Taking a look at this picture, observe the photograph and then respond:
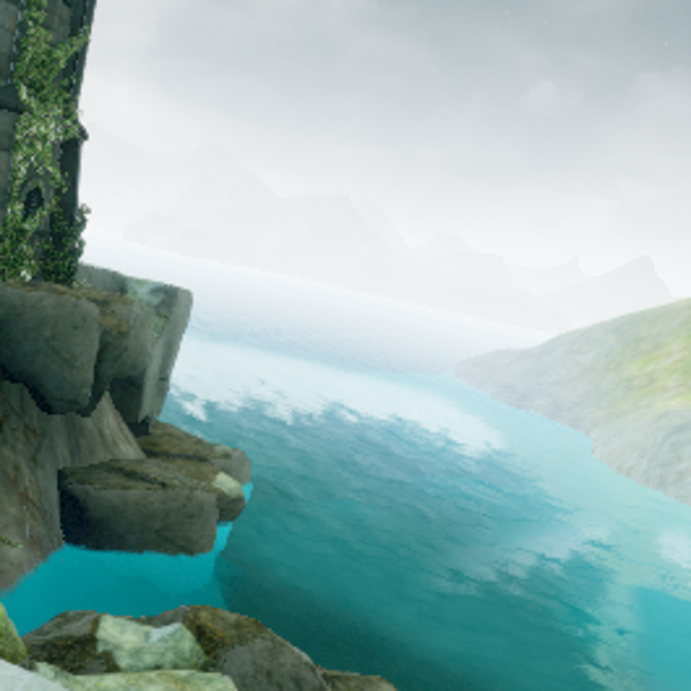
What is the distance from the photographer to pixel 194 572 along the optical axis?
18695mm

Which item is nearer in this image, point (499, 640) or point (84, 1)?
point (84, 1)

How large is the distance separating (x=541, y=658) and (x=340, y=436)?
31589mm

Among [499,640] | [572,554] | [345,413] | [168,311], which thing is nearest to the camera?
[168,311]

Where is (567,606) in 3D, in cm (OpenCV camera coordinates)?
(851, 1051, 3446)

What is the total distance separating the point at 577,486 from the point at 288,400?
1050 inches

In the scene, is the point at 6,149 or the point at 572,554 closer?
the point at 6,149

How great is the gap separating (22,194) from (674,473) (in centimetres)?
3449

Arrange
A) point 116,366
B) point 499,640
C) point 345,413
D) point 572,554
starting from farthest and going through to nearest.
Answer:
point 345,413
point 572,554
point 499,640
point 116,366

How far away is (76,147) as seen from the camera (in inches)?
797

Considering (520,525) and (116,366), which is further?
(520,525)

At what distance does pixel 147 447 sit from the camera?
2303cm

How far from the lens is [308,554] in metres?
37.5

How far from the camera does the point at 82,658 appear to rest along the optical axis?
9815mm

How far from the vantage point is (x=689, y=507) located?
40390 mm

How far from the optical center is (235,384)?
68.2 metres

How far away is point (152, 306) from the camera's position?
85.5 feet

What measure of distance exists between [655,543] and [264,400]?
113 feet

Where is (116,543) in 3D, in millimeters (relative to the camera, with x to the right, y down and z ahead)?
(-5099, 4395, 17542)

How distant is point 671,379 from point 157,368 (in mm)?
42677

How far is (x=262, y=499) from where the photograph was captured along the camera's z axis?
165 ft

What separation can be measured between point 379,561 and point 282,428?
2574 centimetres

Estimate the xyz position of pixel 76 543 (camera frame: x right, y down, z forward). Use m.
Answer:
(-5.94, 4.38, 17.35)
